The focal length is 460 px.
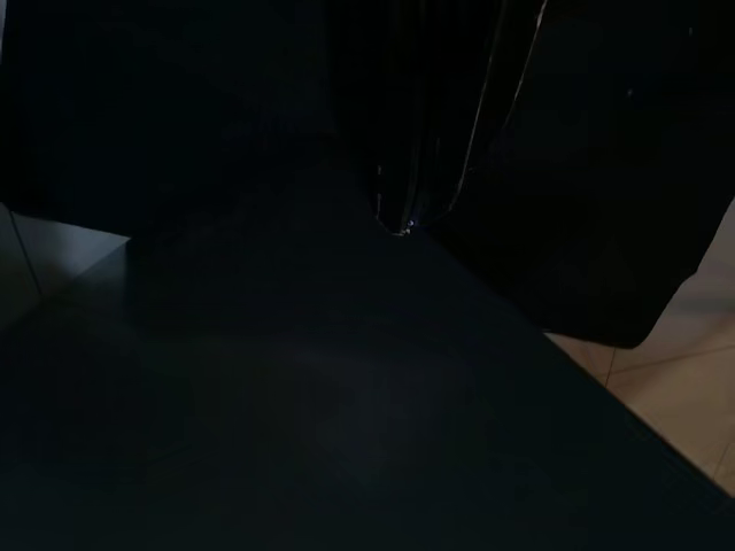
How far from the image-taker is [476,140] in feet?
0.247

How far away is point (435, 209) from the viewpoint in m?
0.091

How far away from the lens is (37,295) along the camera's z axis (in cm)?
66.3

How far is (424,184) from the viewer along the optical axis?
0.272 ft

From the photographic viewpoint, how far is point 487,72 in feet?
0.214
